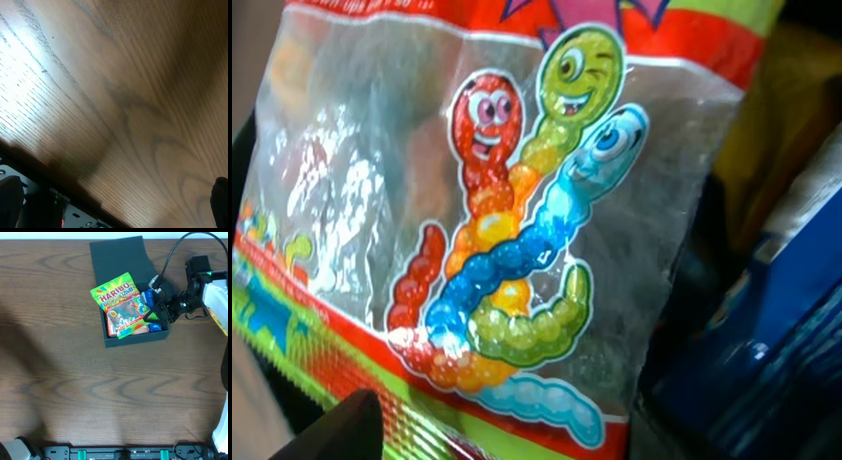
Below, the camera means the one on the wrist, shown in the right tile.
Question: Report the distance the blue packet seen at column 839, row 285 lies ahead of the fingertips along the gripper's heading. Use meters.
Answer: 0.016 m

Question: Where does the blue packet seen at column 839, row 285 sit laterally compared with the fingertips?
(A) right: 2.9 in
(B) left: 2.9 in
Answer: (A)

